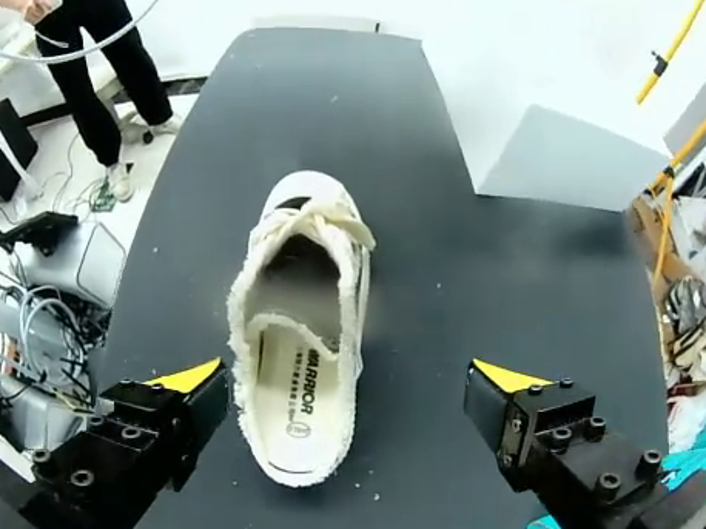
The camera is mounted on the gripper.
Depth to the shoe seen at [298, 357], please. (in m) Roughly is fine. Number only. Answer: 0.23
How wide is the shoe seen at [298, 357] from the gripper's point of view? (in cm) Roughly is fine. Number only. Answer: 8
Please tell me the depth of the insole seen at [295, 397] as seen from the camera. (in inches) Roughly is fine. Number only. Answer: 9
